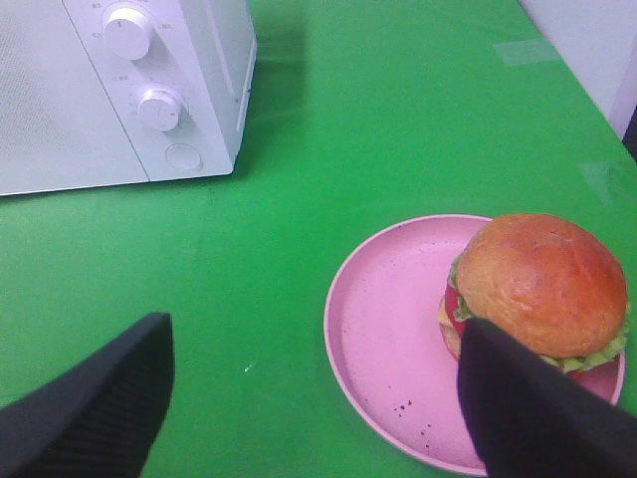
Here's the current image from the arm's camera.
Measure the straight-line distance from the spot at (160, 70) to the pink plate located at (383, 330). Roughly is fine.
294 millimeters
Find the distance between the spot at (436, 418) and the camera. Roughly is fine.
353 millimeters
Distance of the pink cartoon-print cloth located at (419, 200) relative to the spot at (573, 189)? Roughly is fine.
Not found
